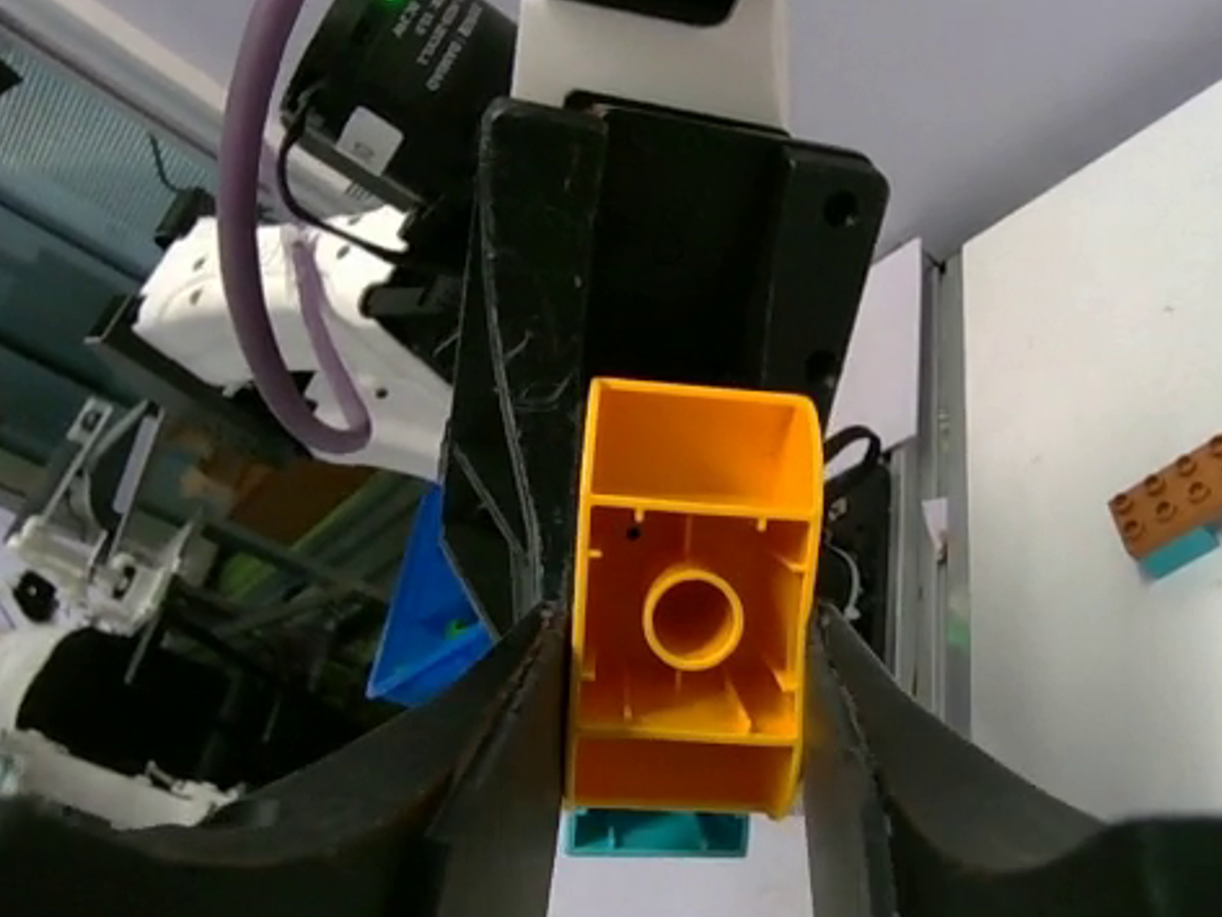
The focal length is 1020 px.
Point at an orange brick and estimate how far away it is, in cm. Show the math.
Position in the image: (1210, 483)
Edges: (1168, 467), (1204, 527)
Size in pixels = √((1204 − 1168)² + (527 − 467)²) = 70 px
Actual size ≈ 3.2 cm
Distance = focal length × actual size ÷ size in pixels = 1020 × 3.2 ÷ 70 = 46.6 cm
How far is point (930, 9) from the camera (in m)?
0.623
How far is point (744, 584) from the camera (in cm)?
13.9
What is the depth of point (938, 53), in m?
0.646
